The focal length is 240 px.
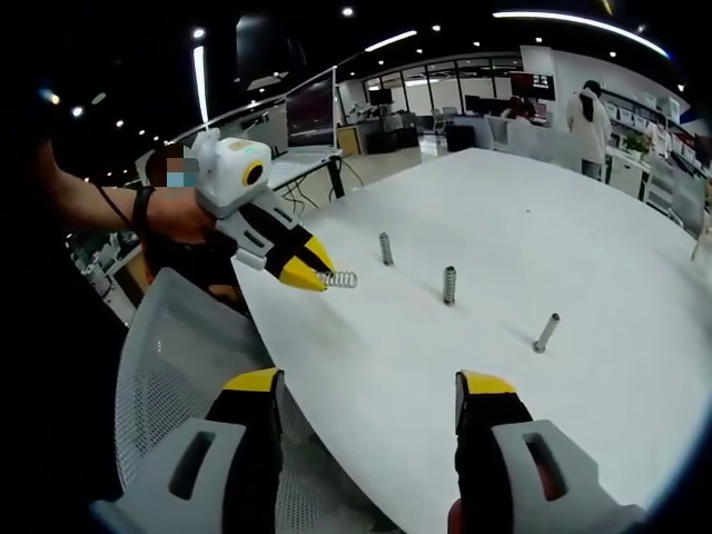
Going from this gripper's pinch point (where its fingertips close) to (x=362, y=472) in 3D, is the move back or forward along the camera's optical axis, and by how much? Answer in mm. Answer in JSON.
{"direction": "forward", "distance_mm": 35}

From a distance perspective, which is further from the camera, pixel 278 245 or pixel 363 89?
pixel 363 89

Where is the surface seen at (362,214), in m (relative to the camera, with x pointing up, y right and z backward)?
(0.144, -0.007, -0.573)

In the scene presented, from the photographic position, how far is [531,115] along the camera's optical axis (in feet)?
4.631

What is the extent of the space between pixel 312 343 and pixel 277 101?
6.682 meters

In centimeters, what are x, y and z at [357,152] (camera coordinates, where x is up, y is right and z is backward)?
(271.1, -16.4, -487.3)

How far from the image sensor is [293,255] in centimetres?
22.7

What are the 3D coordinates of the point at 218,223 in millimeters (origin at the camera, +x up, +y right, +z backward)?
(48, -142, -193)

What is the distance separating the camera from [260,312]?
0.363 m

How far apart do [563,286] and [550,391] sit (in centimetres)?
17.7

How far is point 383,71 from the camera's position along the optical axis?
444.8cm

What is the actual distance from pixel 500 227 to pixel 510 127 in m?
0.978

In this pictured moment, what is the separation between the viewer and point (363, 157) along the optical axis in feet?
15.507

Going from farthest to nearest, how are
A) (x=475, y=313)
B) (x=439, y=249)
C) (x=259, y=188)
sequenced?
(x=439, y=249)
(x=475, y=313)
(x=259, y=188)

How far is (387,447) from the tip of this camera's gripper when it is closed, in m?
0.117

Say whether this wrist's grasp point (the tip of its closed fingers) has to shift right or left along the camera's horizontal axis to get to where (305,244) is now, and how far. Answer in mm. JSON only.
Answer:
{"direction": "left", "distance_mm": 67}

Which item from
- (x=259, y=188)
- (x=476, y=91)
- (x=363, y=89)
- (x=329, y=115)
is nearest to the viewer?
(x=259, y=188)

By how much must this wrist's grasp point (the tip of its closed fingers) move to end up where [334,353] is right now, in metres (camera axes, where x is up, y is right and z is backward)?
(-0.038, -0.042, -0.153)

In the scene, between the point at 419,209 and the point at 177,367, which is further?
the point at 419,209

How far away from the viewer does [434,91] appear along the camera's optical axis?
4389 mm

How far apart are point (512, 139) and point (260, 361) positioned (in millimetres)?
1400

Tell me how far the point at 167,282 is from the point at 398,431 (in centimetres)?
33.3

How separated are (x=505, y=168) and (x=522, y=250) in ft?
1.818

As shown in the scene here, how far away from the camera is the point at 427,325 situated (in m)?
0.282

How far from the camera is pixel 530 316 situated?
0.249 m

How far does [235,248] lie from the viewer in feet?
0.701

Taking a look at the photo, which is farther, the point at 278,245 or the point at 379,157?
the point at 379,157
